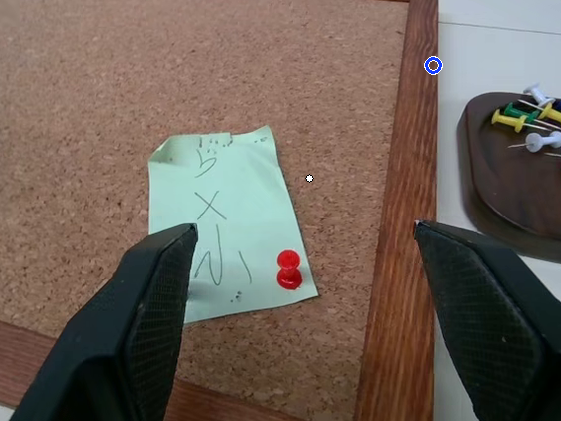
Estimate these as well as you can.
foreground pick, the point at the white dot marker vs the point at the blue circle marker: point at the white dot marker
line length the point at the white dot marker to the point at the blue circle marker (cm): 10.5
